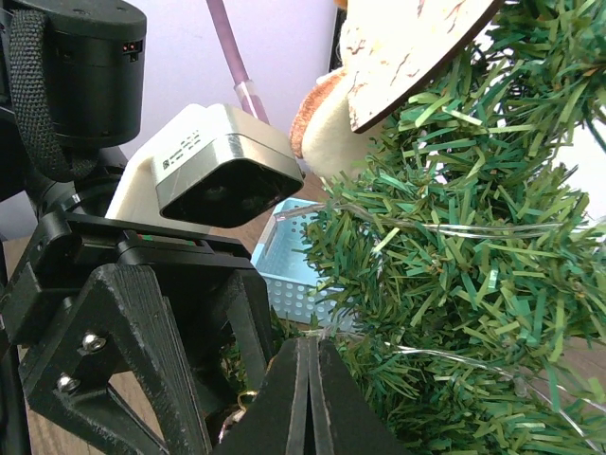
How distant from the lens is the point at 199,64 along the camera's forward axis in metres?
0.698

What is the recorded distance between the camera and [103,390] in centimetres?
14.2

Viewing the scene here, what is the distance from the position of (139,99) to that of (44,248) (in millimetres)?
96

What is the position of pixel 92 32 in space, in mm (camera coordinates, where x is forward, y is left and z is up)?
(154, 88, 82)

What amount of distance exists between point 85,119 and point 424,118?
152 millimetres

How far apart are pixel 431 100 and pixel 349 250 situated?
6.8cm

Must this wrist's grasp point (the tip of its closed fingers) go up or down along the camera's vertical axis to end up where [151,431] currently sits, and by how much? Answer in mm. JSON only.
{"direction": "down", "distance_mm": 40}

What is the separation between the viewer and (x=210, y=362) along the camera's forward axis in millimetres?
187

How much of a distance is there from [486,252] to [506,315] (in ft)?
0.066

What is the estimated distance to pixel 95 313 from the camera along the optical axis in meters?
0.126

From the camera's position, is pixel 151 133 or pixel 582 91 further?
pixel 151 133

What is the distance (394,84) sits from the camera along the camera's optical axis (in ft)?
0.433

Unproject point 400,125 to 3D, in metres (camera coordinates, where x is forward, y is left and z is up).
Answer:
(0.131, -0.035, 0.036)

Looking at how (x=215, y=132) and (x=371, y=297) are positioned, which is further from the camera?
(x=371, y=297)

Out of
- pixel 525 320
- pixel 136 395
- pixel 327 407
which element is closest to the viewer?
pixel 327 407

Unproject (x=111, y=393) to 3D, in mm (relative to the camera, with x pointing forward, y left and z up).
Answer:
(142, 74, -65)

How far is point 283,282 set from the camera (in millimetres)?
478

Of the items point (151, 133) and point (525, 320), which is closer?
point (525, 320)

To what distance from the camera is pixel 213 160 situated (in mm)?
121

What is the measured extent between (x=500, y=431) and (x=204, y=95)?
2.412 ft

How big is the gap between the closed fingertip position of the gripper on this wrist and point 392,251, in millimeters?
57

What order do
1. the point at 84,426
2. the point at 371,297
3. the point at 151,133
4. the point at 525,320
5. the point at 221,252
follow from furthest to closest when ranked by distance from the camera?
1. the point at 151,133
2. the point at 221,252
3. the point at 371,297
4. the point at 84,426
5. the point at 525,320

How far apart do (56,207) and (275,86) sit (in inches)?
28.18

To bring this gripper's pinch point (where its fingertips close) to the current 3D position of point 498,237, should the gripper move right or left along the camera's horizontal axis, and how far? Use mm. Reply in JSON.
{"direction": "right", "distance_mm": 61}

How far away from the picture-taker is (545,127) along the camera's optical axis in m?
0.118

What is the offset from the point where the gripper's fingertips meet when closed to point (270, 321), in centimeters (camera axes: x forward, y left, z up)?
(8.2, 1.6, -1.1)

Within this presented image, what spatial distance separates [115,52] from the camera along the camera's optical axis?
16.4 centimetres
